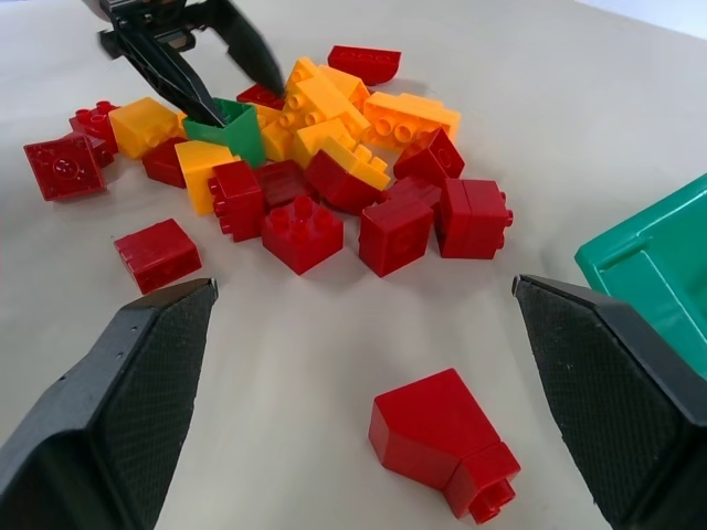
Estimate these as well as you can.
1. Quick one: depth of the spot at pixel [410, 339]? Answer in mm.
About 193 mm
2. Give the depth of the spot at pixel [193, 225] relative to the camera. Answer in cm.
About 24 cm
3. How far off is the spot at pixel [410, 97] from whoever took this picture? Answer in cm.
About 29 cm
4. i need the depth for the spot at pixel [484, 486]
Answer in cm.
About 12 cm
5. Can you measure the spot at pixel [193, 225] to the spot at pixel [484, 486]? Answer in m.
About 0.19 m
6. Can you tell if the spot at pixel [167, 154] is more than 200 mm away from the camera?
Yes
